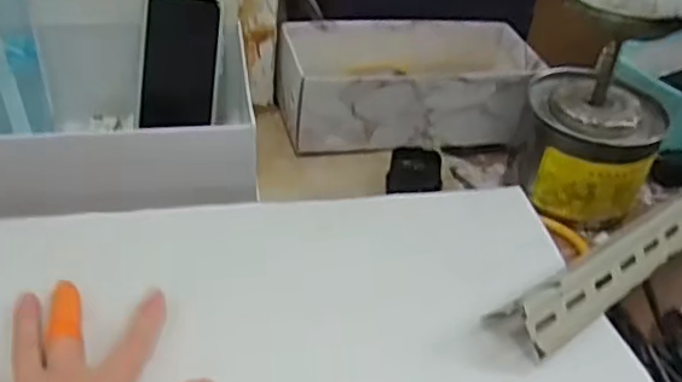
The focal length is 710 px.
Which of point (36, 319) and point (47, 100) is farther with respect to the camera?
point (47, 100)

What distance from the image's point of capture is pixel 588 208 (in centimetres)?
70.7

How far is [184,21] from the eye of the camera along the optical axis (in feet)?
2.281

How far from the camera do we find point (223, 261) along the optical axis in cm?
54.8

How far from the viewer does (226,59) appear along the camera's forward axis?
0.722 metres

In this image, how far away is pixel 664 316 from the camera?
0.635 m

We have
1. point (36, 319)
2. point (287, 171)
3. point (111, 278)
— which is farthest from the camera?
point (287, 171)

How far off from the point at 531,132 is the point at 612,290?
0.897ft

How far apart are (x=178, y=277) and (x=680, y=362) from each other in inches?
16.12

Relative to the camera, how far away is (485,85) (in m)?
0.752

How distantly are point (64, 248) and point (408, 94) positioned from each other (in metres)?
0.353

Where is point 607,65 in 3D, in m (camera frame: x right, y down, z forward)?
(0.255, -0.119, 0.684)

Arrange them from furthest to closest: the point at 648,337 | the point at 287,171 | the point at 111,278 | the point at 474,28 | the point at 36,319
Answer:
1. the point at 474,28
2. the point at 287,171
3. the point at 648,337
4. the point at 111,278
5. the point at 36,319

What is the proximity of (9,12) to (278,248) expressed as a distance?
1.055 ft

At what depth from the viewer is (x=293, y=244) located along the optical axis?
56.4cm

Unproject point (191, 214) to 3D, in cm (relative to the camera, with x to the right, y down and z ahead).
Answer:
(-11.6, 1.8, 54.5)

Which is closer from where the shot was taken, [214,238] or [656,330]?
[214,238]

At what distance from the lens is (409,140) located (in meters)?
0.766

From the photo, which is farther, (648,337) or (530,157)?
(530,157)

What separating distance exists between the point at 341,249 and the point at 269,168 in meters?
0.204

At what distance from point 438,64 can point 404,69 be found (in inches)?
1.57

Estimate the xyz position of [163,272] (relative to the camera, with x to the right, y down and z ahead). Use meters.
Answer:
(-0.134, 0.062, 0.529)

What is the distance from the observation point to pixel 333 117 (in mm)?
721
